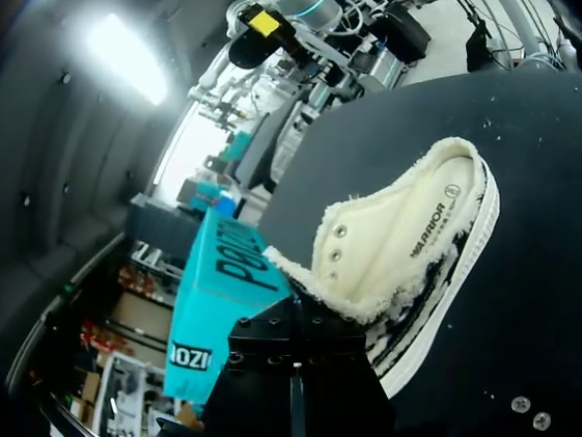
* **distance camera to the point at (144, 184):** 4.86 m
* **more distant of the point at (143, 248) / the point at (183, 132):** the point at (183, 132)
* **straight-line distance the point at (372, 224) to the point at (203, 256):** 0.25 m
* **camera depth of the point at (171, 243):** 1.55 m
* **the point at (206, 114) camera range:** 1.80 m
* **the point at (372, 224) z distance from camera:** 0.15 m
* **dist the point at (171, 243) to the point at (206, 114):** 1.21 m
